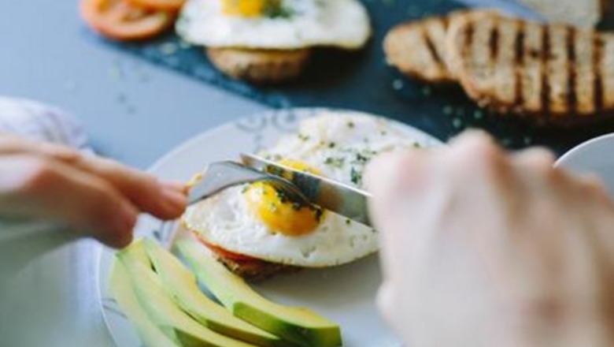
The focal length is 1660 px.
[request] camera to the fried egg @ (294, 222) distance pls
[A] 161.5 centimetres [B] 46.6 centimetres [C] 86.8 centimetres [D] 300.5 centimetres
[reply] [C] 86.8 centimetres
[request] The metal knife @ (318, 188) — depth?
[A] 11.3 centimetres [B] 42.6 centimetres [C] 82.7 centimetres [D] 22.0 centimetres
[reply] [C] 82.7 centimetres
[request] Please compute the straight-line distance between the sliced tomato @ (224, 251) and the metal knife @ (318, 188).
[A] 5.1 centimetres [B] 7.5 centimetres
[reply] [B] 7.5 centimetres
